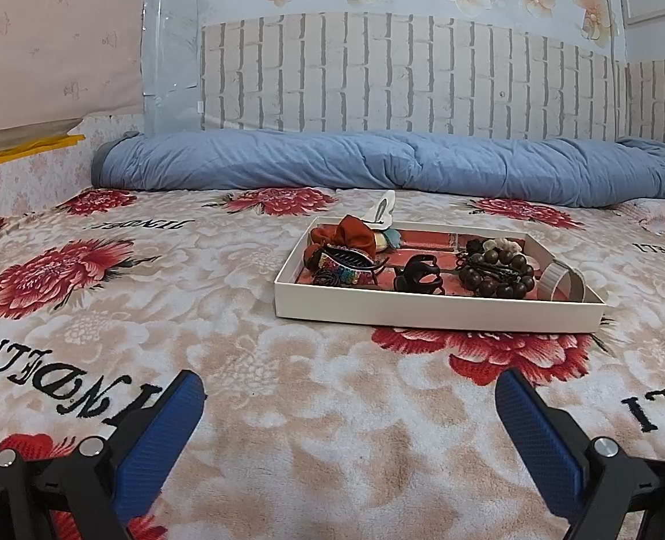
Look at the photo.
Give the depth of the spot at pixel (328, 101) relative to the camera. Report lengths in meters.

That's 1.233 meters.

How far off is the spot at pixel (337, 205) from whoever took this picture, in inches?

About 29.7 inches from the camera.

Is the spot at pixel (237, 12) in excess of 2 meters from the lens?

No

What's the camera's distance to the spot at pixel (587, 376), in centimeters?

Approximately 23.6 centimeters.

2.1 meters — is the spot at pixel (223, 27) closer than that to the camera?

Yes

